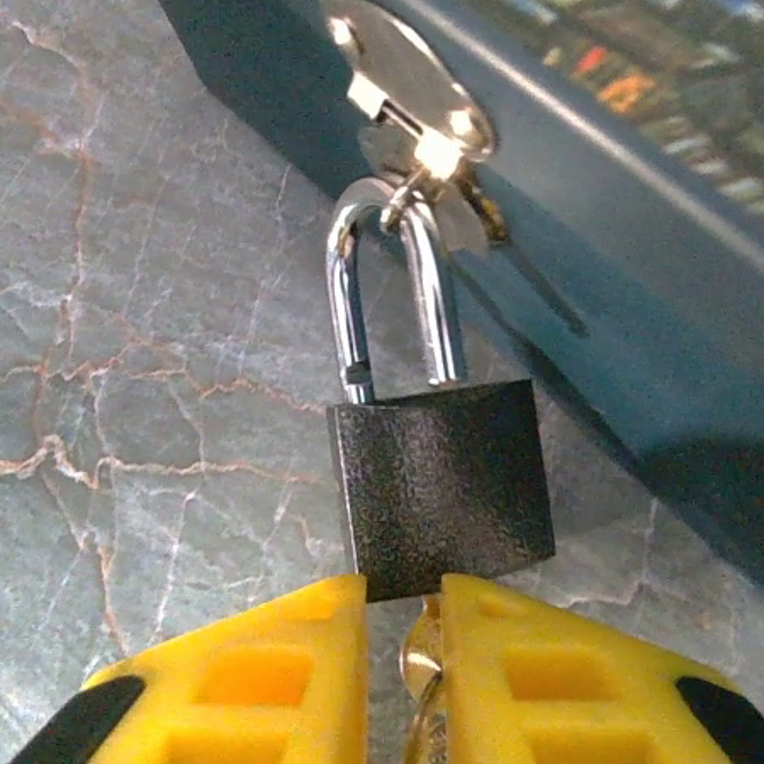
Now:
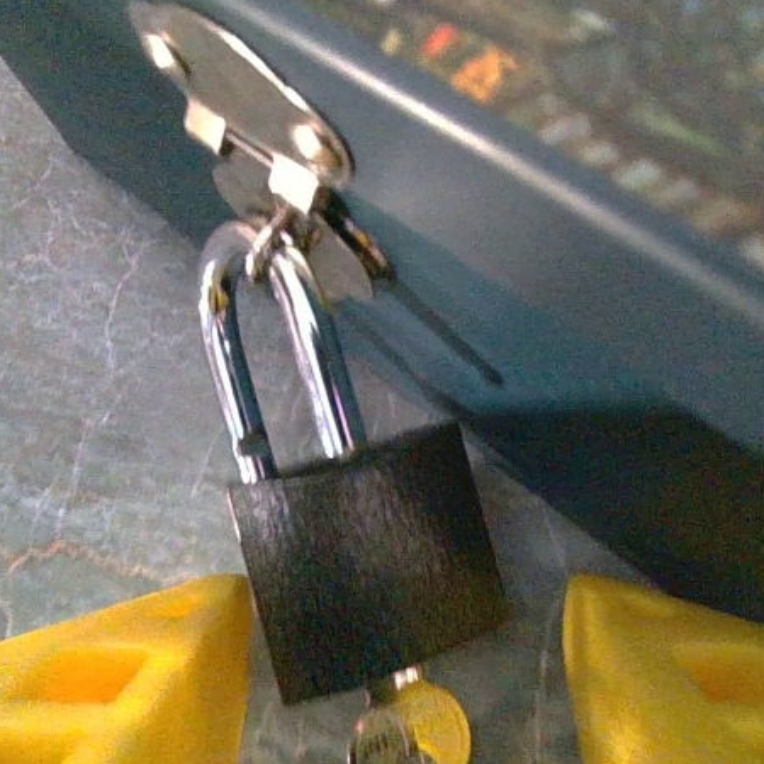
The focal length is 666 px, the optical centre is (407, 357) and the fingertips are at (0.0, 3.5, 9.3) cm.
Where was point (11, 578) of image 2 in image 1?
[201, 405]
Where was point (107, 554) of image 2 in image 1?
[281, 392]
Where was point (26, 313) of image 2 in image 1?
[207, 188]
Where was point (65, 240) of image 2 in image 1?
[239, 126]
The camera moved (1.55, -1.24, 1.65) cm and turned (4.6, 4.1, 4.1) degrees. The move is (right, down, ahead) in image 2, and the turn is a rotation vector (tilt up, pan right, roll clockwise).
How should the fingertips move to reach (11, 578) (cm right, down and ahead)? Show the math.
Match in image 1: (201, 405)
Lens distortion: small
With the camera's turn undone = (201, 405) rotated by (-4.6, -4.1, -4.1) degrees = (151, 478)
Parallax in x = 151 - 11 = 140 px
Pixels from centre = 151 - 407 = -256 px
Depth = (focal length · move right - pixels from centre · move ahead) / parallax = (666 · 1.55 - (-256) · 1.65) / 140 = (1032.3 - (-422.4)) / 140 = 1454.7 / 140 = 10.4 cm
Right of the camera = (x - centre x) · depth / focal length = (11 - 407) · 10.4 / 666 = -6.2 cm
Down from the camera = (y - centre y) · depth / focal length = (578 - 357) · 10.4 / 666 = 3.5 cm
Offset = (right, down, depth) - fingertips = (-6.2, 3.5, 10.4) - (0.0, 3.5, 9.3) = (-6.2, 0.0, 1.1) cm
Between the fingers? no
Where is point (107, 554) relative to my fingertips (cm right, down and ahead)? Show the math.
Match in image 1: (281, 392)
Lens distortion: small
With the camera's turn undone = (281, 392) rotated by (-4.6, -4.1, -4.1) degrees = (235, 458)
Parallax in x = 235 - 107 = 128 px
Pixels from centre = 235 - 407 = -172 px
Depth = (focal length · move right - pixels from centre · move ahead) / parallax = (666 · 1.55 - (-172) · 1.65) / 128 = (1032.3 - (-283.8)) / 128 = 1316.1 / 128 = 10.3 cm
Right of the camera = (x - centre x) · depth / focal length = (107 - 407) · 10.3 / 666 = -4.6 cm
Down from the camera = (y - centre y) · depth / focal length = (554 - 357) · 10.3 / 666 = 3.0 cm
Offset = (right, down, depth) - fingertips = (-4.6, 3.0, 10.3) - (0.0, 3.5, 9.3) = (-4.6, -0.5, 1.0) cm
Between the fingers? maybe
